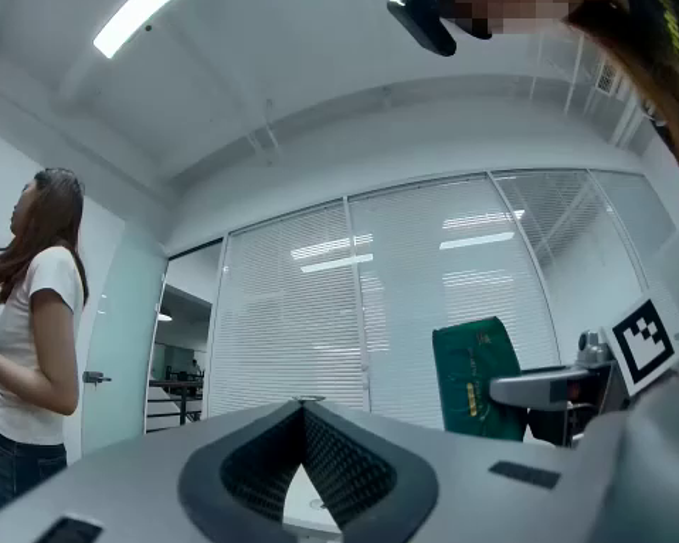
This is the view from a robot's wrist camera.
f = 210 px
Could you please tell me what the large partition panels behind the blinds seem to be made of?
Glass, it seems.
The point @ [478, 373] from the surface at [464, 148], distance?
~2.06 m.
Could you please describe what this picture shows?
A wide-angle view from a gripper shows an office-like room with a person in a white T-shirt on the left, large partitions with blinds, a green object held up near the middle right, and a black-and-white square marker on the right.
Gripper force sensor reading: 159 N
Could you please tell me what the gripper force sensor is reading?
The gripper force sensor is reading 159 N.
